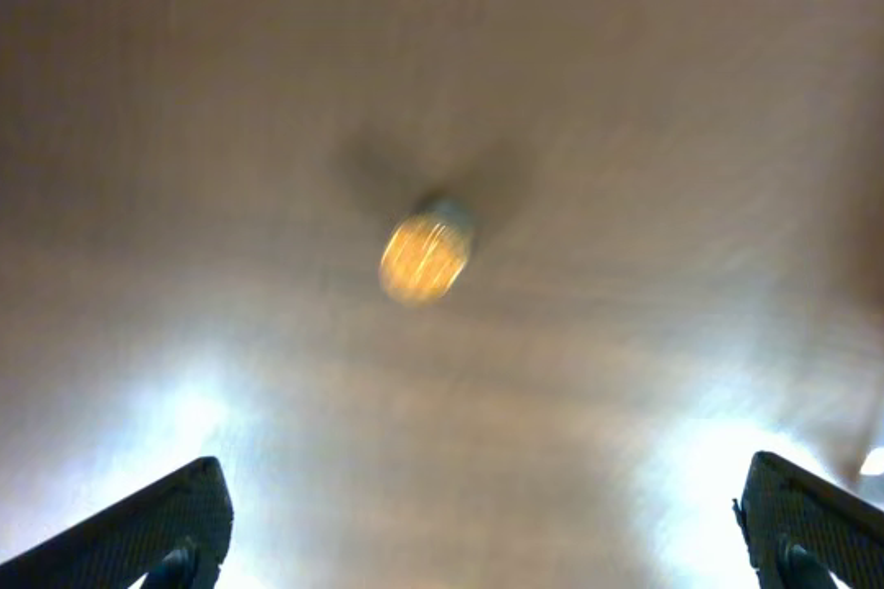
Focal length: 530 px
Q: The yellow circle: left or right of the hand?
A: left
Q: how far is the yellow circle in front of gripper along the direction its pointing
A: roughly 7.0 in
